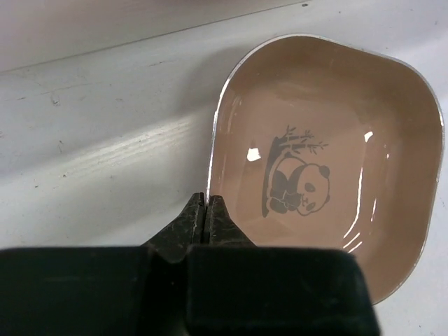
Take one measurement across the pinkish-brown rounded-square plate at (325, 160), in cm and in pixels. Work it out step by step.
Actual span: about 14.8 cm
Edges: (213, 131), (434, 195)
Span in the image = sqrt((434 - 213)^2 + (195 - 131)^2) = 230 px
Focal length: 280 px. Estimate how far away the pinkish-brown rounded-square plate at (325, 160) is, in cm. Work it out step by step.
Distance from the camera = focal length * actual span / span in the image = 280 * 14.8 / 230 = 18.0 cm
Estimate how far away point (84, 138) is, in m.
0.14
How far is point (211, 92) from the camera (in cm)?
16.5
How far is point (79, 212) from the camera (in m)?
0.14
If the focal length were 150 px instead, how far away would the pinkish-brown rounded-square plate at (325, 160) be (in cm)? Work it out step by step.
Distance from the camera = focal length * actual span / span in the image = 150 * 14.8 / 230 = 9.7 cm
